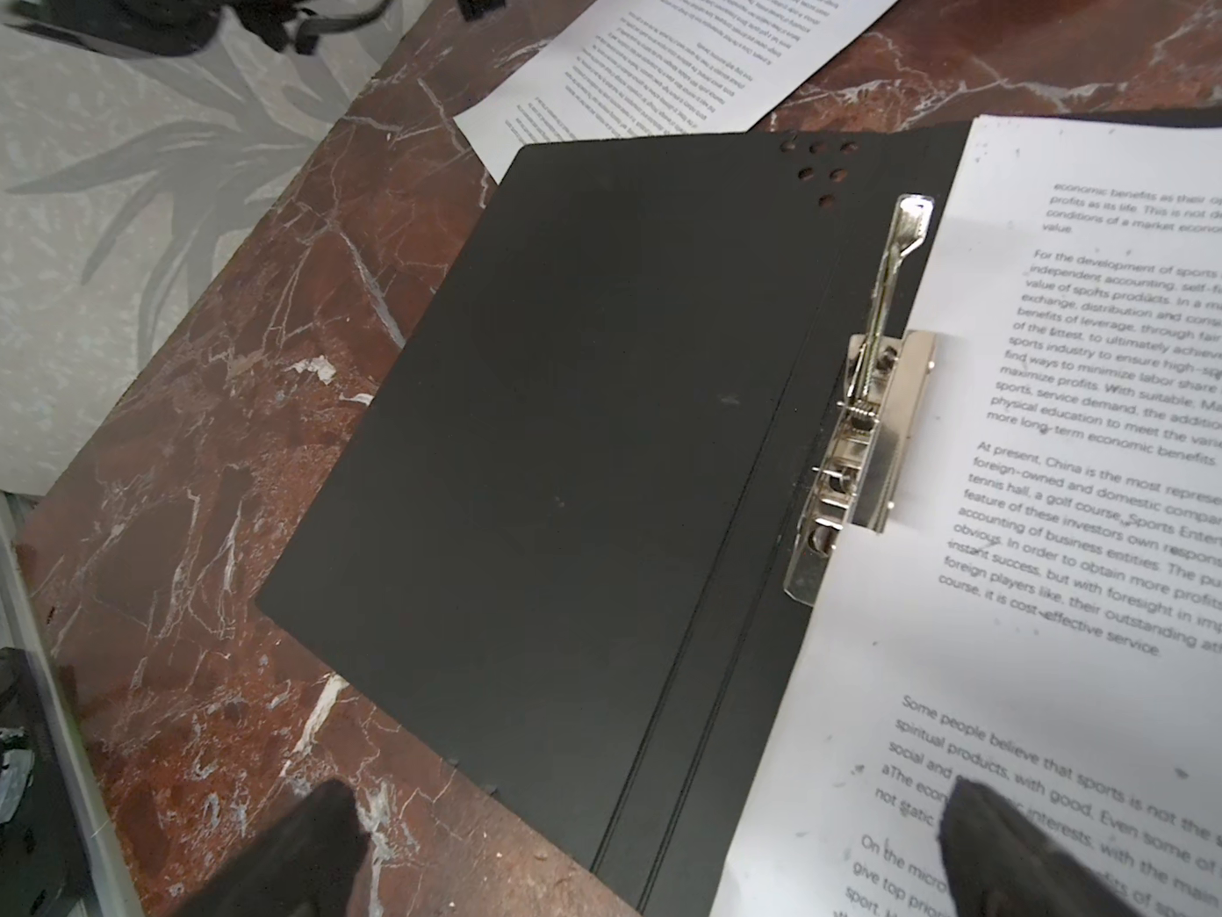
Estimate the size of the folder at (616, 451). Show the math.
Physical span ≈ 30.6 cm
Opposite edges: (473, 780), (756, 134)
Span in pixels = √((756 - 473)² + (780 - 134)²) = 705 px
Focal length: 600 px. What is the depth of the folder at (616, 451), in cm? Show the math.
Depth = focal length · physical span / span in pixels = 600 · 30.6 / 705 = 26.0 cm
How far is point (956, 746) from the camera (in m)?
0.169
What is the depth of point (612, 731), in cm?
21.2
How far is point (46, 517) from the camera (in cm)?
46.0
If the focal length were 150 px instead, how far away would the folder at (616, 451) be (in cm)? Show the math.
Depth = focal length · physical span / span in pixels = 150 · 30.6 / 705 = 6.5 cm
